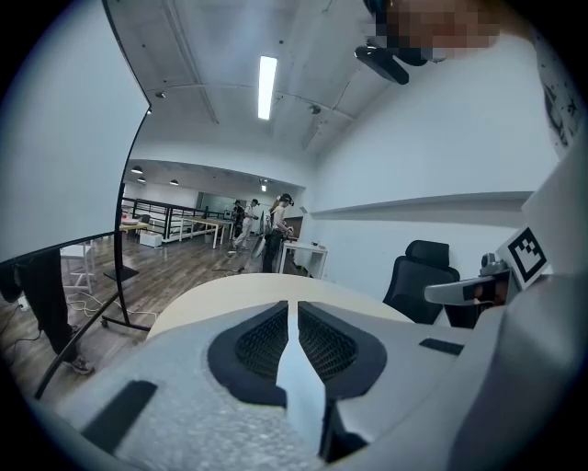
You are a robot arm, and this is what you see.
### Of the spot at (247, 115) and the spot at (381, 144), which sits deeper in the scene? Reply in plain English.
The spot at (247, 115) sits farther back.

### Of the spot at (243, 247) and the spot at (310, 200), which one is farther from the camera? Reply in plain English.
The spot at (243, 247) is further.

### which of the spot at (390, 169) and the spot at (236, 251) does the camera see from farther away
Reply in plain English.
The more distant is the spot at (236, 251).

